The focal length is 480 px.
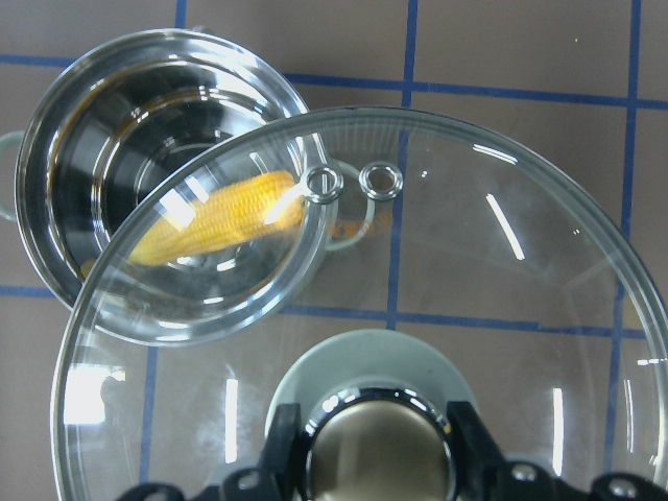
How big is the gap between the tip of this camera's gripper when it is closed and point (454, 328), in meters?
0.345

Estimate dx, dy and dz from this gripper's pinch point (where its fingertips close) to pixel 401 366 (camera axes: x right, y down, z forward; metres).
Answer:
(0.009, -0.022, -0.005)

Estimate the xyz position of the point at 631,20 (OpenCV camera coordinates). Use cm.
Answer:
(30.4, -23.7, 50.0)

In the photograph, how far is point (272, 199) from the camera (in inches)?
8.72

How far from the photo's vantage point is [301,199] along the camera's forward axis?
0.735ft

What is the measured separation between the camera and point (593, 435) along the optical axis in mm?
220

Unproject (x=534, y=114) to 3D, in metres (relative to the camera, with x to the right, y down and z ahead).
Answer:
(0.201, -0.138, 0.499)

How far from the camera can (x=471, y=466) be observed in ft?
0.414

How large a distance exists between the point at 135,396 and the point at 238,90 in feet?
0.905

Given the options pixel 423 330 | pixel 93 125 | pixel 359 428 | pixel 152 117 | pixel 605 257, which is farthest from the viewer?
pixel 423 330

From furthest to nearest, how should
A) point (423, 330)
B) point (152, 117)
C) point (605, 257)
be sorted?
point (423, 330) → point (152, 117) → point (605, 257)

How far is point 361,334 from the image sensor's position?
16.1 cm

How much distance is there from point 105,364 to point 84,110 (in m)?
0.265

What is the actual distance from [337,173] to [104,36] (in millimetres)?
416

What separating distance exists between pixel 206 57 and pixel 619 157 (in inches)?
16.40

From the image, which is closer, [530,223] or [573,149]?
[530,223]

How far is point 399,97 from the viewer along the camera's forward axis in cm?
49.9

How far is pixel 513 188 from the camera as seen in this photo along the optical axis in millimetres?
207

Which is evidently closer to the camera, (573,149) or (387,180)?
(387,180)

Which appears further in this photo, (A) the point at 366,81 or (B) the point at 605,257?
(A) the point at 366,81

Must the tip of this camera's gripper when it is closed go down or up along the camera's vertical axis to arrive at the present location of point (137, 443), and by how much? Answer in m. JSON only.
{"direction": "down", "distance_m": 0.025}

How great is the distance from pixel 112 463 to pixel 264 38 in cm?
42.6

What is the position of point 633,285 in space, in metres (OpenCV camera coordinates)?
(0.119, 0.016, 0.196)

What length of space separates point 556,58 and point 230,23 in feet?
1.116

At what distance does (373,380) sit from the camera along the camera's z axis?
143 mm

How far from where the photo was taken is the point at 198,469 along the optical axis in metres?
0.216

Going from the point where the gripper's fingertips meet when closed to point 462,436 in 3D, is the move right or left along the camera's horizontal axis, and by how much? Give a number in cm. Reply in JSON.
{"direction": "right", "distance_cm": 2.3}
